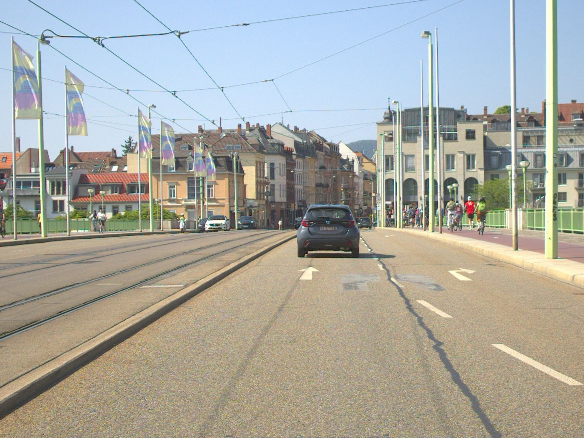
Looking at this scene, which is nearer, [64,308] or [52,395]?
[52,395]

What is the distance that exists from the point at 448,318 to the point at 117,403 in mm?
7668

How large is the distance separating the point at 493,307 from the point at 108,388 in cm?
915

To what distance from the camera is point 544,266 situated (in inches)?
1067

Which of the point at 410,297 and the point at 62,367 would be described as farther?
the point at 410,297

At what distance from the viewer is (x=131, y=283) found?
22.5m

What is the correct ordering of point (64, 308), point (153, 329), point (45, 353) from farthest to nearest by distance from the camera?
1. point (64, 308)
2. point (153, 329)
3. point (45, 353)

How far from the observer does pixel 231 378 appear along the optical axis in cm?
1085

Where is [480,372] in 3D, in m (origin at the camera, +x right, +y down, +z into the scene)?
(1.70, 1.37, 11.23)

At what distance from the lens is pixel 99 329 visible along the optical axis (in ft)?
46.0

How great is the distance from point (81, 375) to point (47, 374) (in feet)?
1.85

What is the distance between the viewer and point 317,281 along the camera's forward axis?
77.6ft

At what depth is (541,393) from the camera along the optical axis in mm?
10050

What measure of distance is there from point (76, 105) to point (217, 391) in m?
65.5

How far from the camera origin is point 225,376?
1089cm

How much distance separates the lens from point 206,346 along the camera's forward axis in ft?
43.3

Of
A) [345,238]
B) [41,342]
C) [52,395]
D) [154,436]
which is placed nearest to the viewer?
[154,436]

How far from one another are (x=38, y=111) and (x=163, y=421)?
5511 cm

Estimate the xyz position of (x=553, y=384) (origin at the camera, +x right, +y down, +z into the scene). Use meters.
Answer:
(2.18, 1.37, 10.40)

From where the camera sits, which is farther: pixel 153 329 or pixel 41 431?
pixel 153 329

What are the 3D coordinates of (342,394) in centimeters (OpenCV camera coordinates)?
(40, 138, 992)

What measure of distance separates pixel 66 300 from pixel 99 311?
7.31ft

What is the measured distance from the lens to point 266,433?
8.25 m
